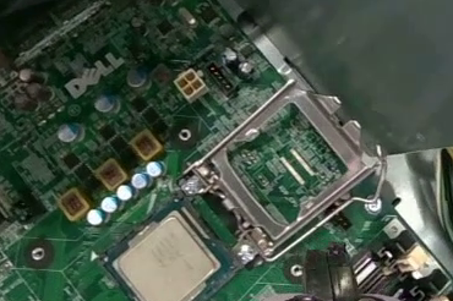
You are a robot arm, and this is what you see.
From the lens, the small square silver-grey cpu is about 19.5 cm away.
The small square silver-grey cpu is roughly 3.4 cm across.
